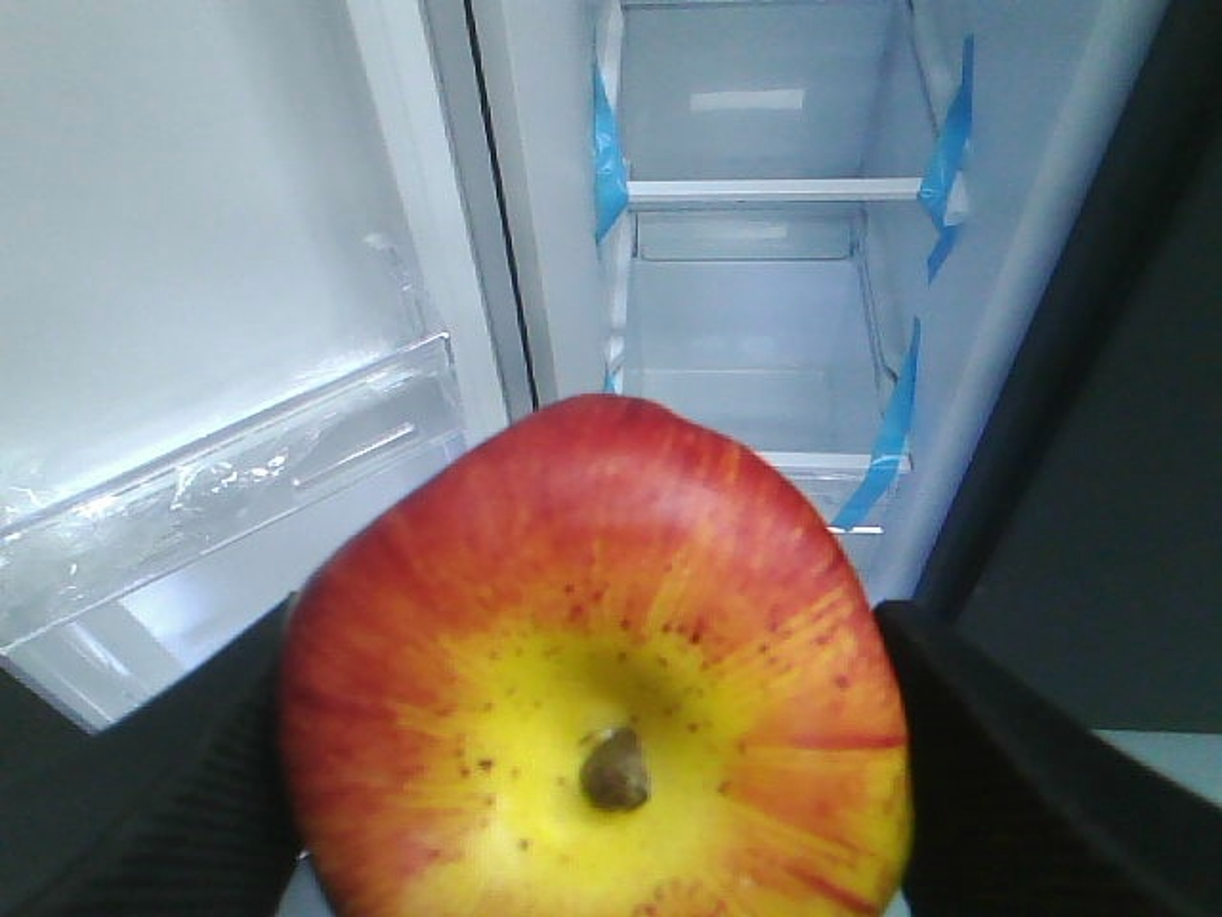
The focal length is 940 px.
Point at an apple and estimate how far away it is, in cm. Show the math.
Position in the image: (587, 686)
Opposite edges: (283, 656), (884, 656)
Size in pixels = 884 - 283 = 601 px
True size ≈ 6.0 cm
Depth = focal length · true size / size in pixels = 940 · 6.0 / 601 = 9.4 cm
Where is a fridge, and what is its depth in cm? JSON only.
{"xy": [325, 237], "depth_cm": 50.1}
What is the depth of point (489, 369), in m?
0.628
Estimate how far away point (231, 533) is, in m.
0.504
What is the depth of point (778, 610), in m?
0.092
